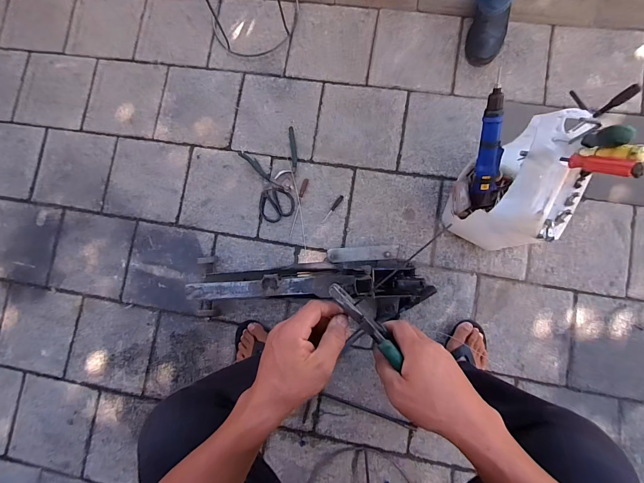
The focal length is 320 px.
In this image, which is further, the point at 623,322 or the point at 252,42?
the point at 252,42

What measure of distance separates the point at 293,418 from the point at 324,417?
85 millimetres

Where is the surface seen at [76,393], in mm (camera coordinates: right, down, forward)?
(-684, 423, 886)

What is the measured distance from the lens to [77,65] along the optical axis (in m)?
1.007

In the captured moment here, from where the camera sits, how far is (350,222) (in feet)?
2.979

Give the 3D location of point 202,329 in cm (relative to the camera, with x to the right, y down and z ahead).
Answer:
(-33.7, 24.9, 89.9)

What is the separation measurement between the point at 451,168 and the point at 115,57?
109.5cm

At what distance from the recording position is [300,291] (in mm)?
765

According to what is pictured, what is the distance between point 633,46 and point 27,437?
1.987 meters

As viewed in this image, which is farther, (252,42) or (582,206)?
(252,42)

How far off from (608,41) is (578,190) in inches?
24.75

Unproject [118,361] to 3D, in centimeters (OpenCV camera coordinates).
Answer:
(-57.5, 34.0, 89.8)

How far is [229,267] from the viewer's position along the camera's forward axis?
3.019ft

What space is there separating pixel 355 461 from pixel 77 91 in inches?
54.12

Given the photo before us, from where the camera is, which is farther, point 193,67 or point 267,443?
point 193,67

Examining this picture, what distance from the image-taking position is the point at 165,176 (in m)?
0.957

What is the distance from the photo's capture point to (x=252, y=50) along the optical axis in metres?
0.982

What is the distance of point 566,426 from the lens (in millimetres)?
416

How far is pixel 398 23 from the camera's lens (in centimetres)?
96.1

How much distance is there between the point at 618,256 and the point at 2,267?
5.697ft

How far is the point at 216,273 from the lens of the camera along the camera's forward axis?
0.896 metres
